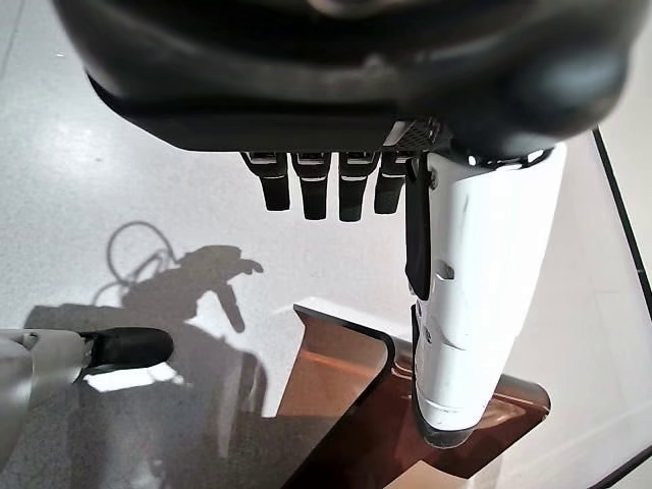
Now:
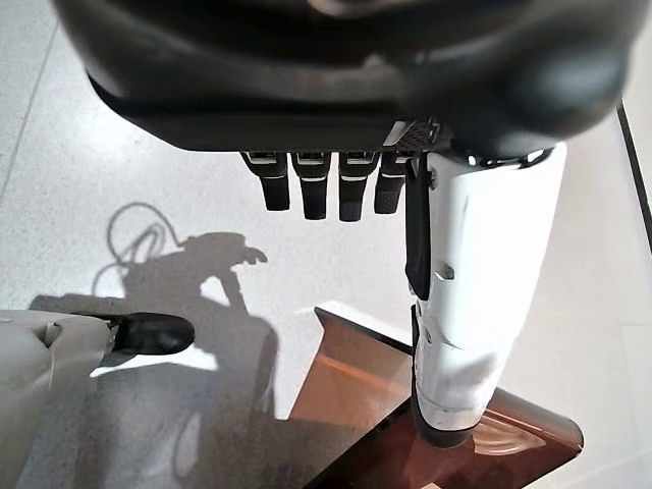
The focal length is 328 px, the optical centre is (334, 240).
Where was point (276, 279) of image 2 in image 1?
[252, 281]
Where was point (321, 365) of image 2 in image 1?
[305, 360]
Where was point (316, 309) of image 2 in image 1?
[295, 306]
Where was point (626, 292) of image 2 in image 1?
[599, 262]
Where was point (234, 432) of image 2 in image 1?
[223, 435]
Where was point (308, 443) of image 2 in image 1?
[298, 438]
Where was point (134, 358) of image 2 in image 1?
[114, 372]
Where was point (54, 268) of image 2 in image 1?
[23, 291]
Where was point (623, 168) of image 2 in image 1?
[588, 142]
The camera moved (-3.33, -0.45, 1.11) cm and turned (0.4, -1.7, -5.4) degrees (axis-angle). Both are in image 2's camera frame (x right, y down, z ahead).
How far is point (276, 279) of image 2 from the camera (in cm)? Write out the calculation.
Match in image 1: (252, 281)
Lens distortion: small
Corrected for the turn = (252, 281) rotated by (-0.4, 1.7, 5.4) degrees = (259, 276)
Parallax in x = 259 - 276 = -17 px
Pixels from centre = 259 - 334 = -75 px
Depth = (focal length * move right - pixels from centre * move ahead) / parallax = (328 * (-3.33) - (-75) * 1.11) / (-17) = (-1092.24 - (-83.25)) / (-17) = -1008.99 / (-17) = 59.4 cm
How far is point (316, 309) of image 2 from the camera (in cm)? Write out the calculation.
Match in image 1: (295, 306)
Lens distortion: small
Corrected for the turn = (295, 306) rotated by (-0.4, 1.7, 5.4) degrees = (299, 305)
Parallax in x = 299 - 316 = -17 px
Pixels from centre = 299 - 334 = -35 px
Depth = (focal length * move right - pixels from centre * move ahead) / parallax = (328 * (-3.33) - (-35) * 1.11) / (-17) = (-1092.24 - (-38.85)) / (-17) = -1053.39 / (-17) = 62.0 cm
